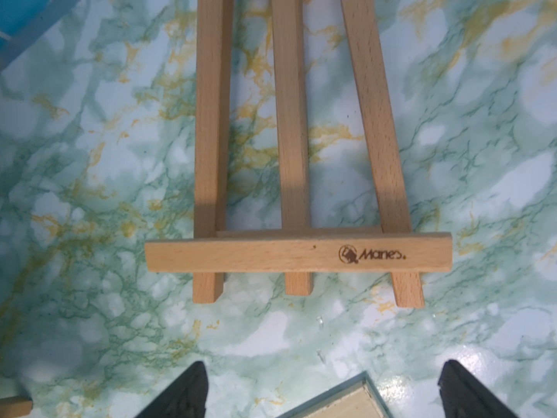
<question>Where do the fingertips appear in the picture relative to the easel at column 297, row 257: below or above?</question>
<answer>below</answer>
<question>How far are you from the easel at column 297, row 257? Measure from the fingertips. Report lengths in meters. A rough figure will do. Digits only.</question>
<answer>0.07</answer>
